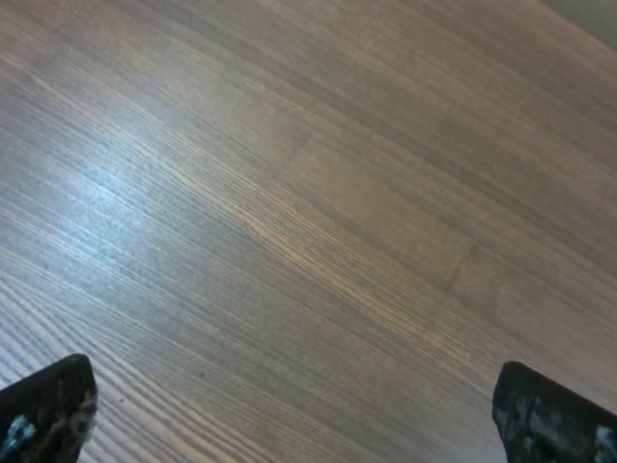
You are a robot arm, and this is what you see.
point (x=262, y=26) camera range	371 millimetres
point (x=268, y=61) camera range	362 millimetres
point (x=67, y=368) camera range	84 millimetres
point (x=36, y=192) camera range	297 millimetres
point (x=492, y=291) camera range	347 millimetres
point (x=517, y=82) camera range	409 millimetres
